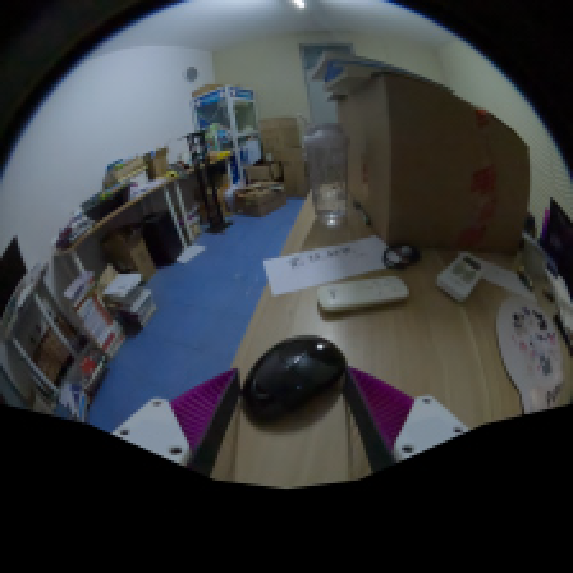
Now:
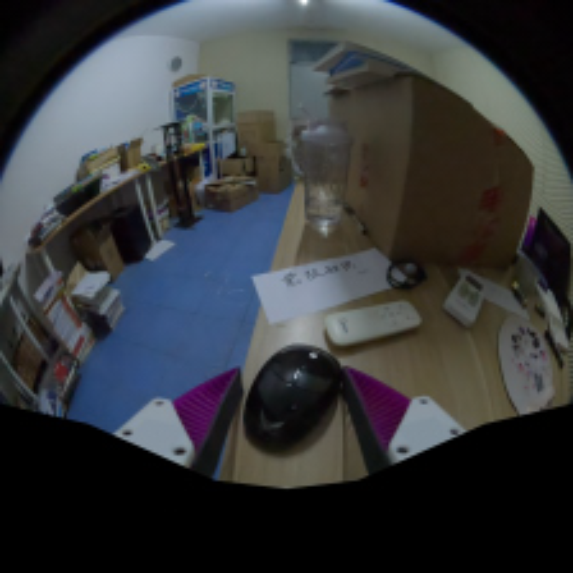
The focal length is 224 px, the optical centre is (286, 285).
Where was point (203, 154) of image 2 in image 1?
[230, 162]
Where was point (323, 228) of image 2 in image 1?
[331, 222]
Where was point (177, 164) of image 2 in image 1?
[205, 172]
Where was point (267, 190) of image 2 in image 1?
[294, 195]
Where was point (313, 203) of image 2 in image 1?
[320, 200]
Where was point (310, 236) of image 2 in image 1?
[318, 228]
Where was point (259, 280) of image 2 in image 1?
[269, 263]
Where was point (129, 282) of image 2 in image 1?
[160, 283]
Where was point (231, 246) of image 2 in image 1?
[260, 249]
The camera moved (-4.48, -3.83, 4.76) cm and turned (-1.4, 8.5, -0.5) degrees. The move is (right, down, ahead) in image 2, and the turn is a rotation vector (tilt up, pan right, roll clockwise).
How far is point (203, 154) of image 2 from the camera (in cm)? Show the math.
In image 1: (230, 162)
Lens distortion: too large to triangulate
Depth by eye ≈ 247.6 cm
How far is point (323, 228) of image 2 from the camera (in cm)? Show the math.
In image 1: (331, 222)
Lens distortion: small
Without the rotation = (331, 222) rotated by (1.4, -8.5, 0.5) degrees = (298, 218)
Disparity in x = 298 - 323 = -25 px
Pixels from centre = 298 - 286 = 12 px
Depth = (focal length · move right - pixels from centre · move ahead) / disparity = (224 · (-4.48) - 12 · 4.76) / (-25) = (-1003.52 - 57.12) / (-25) = -1060.64 / (-25) = 42.4 cm
